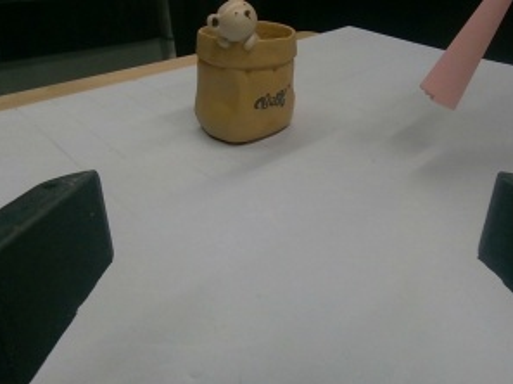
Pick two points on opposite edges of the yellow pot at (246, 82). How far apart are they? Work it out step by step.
Physical size ≈ 7.4 cm
Edges: (197, 71), (292, 71)
Apparent size = 292 - 197 = 95 px
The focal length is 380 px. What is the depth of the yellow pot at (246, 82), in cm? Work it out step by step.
Distance = focal length × physical size / apparent size = 380 × 7.4 / 95 = 29.6 cm
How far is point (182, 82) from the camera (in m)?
0.416
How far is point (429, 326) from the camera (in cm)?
17.2
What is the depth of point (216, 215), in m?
0.231
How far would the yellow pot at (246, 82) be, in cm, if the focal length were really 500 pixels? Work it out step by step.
Distance = focal length × physical size / apparent size = 500 × 7.4 / 95 = 38.9 cm
